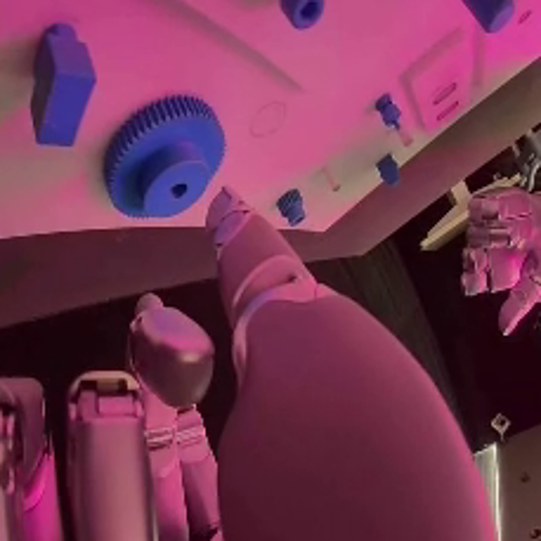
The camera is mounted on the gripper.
Q1. The point at (x=223, y=29) is how far from the camera?
A1. About 4.7 in.

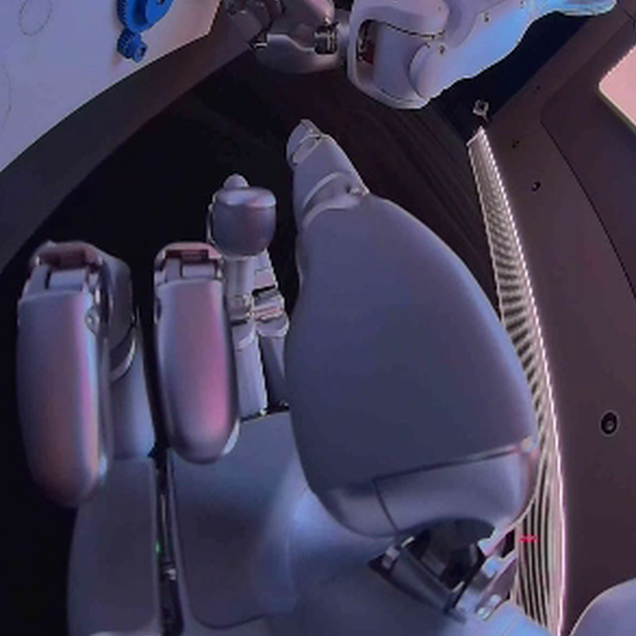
Q2. The point at (x=561, y=179) is how far from the camera?
A2. About 62.5 in.

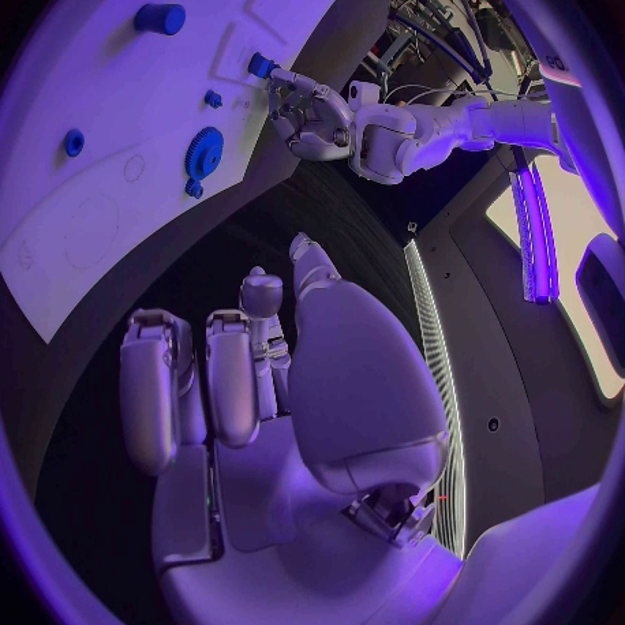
Q3. The point at (x=390, y=206) is how far from the camera?
A3. About 102.8 in.

